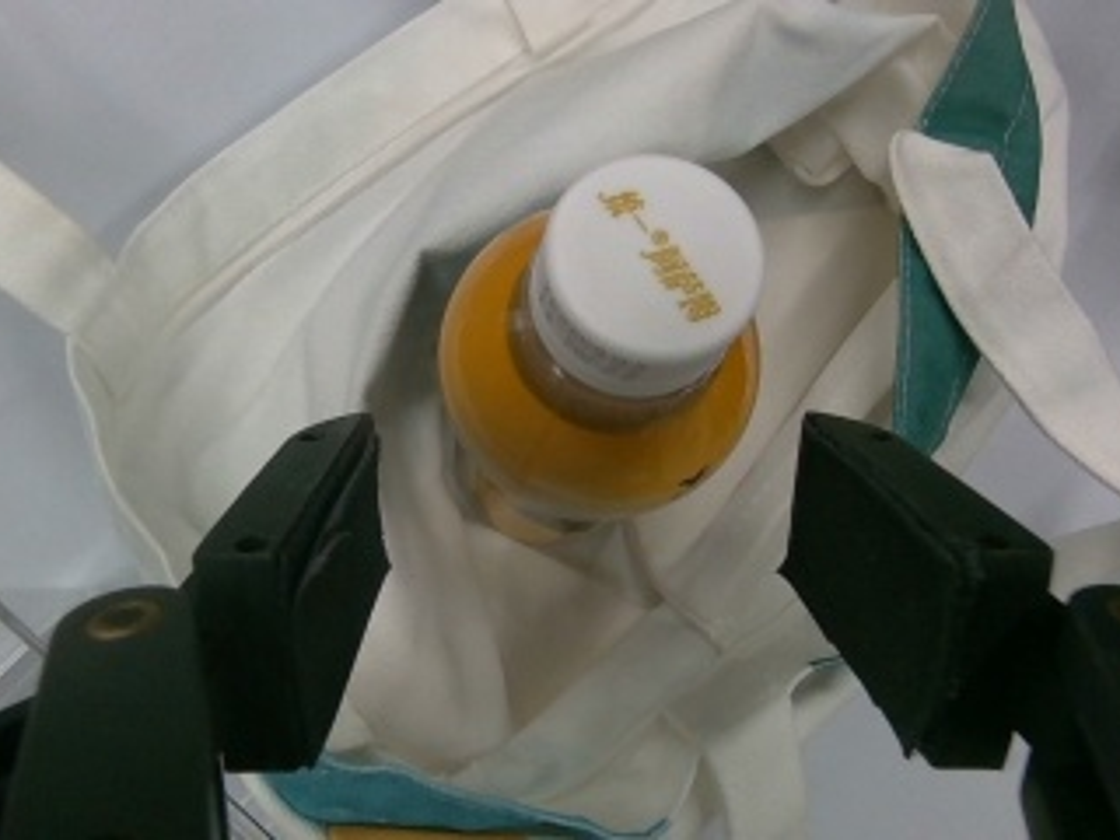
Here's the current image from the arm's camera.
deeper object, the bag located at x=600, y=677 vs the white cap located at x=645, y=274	the bag
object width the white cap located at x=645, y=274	28 mm
